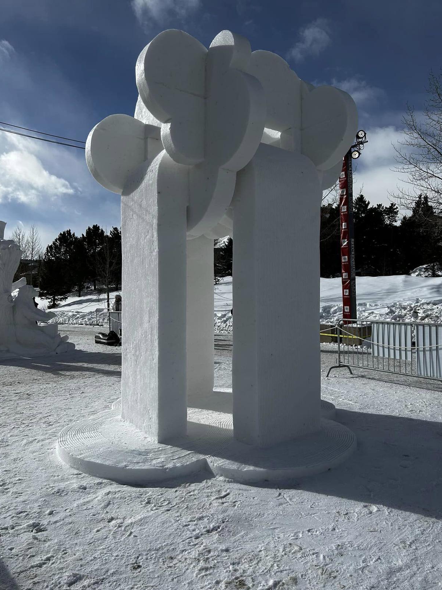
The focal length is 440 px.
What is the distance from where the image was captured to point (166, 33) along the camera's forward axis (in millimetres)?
4143

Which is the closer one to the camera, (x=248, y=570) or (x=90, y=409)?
(x=248, y=570)

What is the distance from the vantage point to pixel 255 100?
3871mm

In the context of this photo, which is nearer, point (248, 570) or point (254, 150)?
point (248, 570)

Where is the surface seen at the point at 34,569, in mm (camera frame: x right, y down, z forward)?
(-1098, 1615, 2593)

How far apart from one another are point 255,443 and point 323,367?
6.03 m

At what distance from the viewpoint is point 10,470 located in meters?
4.08

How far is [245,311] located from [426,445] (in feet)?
7.98

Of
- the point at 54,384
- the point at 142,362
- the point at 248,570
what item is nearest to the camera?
the point at 248,570

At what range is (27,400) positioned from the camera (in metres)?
7.18

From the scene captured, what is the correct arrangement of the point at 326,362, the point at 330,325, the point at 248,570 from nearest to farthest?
the point at 248,570 → the point at 326,362 → the point at 330,325

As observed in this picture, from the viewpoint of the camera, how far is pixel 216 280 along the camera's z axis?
3540cm

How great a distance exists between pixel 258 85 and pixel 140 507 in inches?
145

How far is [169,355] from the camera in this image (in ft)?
14.3

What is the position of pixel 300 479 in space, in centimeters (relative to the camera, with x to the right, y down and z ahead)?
(68, 158, 376)

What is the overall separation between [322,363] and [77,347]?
8.24 metres

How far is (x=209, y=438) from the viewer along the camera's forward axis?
446 cm

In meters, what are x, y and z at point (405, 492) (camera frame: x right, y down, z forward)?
(1.48, 1.59, 3.54)

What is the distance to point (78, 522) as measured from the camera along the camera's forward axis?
3108mm

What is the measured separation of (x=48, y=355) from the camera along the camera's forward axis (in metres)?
12.5

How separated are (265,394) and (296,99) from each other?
3313 mm

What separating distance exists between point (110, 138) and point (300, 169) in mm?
2126

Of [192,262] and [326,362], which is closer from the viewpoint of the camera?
[192,262]
